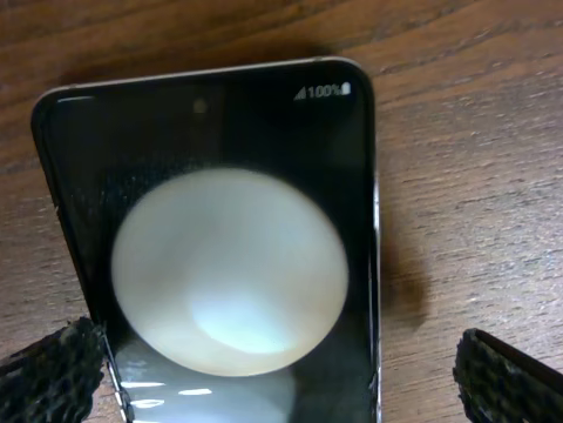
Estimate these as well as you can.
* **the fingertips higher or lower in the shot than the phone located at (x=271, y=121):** lower
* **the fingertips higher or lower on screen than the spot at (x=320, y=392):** higher
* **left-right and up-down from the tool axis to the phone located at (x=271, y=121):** left by 0.2cm; up by 5.4cm
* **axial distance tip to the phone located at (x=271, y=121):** 0.9cm
